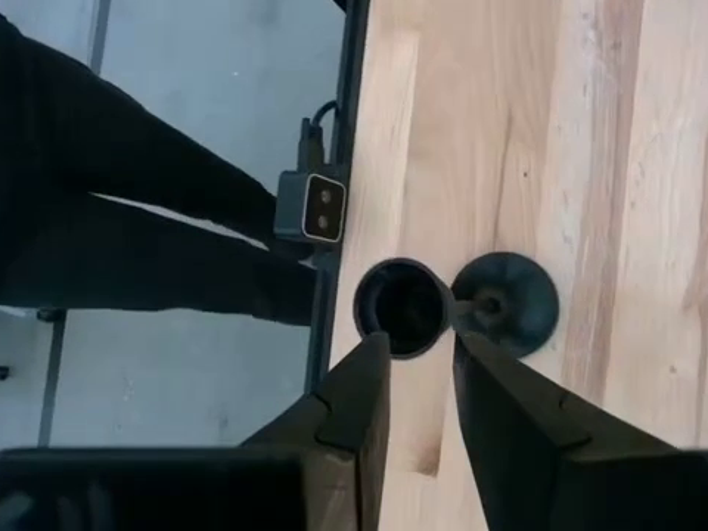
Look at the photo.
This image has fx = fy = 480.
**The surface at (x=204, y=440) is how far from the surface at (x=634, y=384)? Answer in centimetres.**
138.1

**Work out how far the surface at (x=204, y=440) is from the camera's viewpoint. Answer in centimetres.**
142.1

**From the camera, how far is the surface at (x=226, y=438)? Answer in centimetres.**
138.3

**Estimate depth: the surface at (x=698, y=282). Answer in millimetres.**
251

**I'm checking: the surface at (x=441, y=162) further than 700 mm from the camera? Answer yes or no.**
no

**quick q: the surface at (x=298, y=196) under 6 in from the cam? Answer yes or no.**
no

